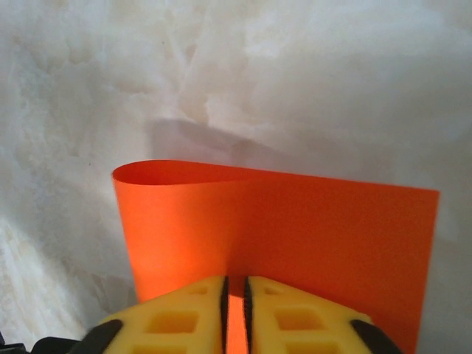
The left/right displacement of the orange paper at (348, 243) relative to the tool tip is 3 cm to the right.
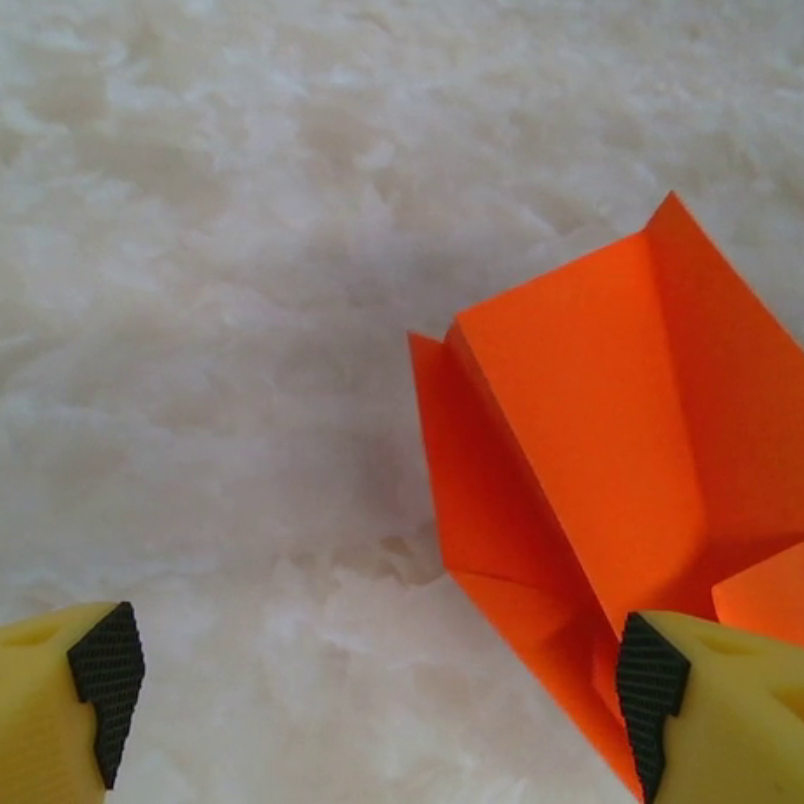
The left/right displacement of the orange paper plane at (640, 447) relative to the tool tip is 8 cm to the right.
